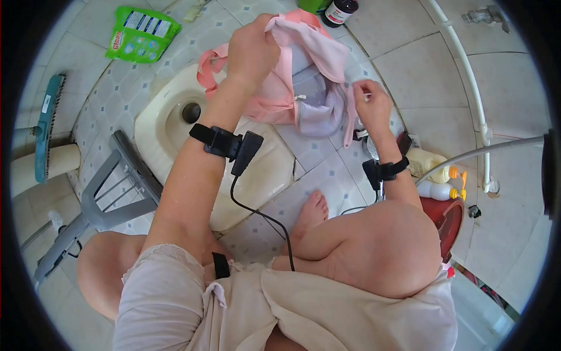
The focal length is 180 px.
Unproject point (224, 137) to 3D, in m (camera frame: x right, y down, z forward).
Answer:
(-0.081, -0.052, 0.231)

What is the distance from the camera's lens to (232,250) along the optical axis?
55.5 cm

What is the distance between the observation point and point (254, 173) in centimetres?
51.2

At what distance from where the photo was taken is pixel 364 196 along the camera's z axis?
0.590 meters

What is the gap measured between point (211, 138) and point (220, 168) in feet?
0.145

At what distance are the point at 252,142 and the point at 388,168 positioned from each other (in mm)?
273

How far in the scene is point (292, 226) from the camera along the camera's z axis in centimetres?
54.9

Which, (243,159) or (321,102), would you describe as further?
(321,102)

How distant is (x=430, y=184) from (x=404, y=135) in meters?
0.206

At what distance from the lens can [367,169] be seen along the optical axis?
0.389 meters

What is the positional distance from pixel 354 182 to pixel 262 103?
1.287ft

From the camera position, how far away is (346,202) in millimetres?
588

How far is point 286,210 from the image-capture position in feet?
1.789

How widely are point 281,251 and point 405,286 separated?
0.490 meters

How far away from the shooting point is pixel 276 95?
1.110ft

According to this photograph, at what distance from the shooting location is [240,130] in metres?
0.471

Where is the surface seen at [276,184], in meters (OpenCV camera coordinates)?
(-0.022, 0.024, 0.528)

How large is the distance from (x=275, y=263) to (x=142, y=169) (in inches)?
18.35

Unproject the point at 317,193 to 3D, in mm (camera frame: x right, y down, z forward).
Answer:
(101, 54, 541)
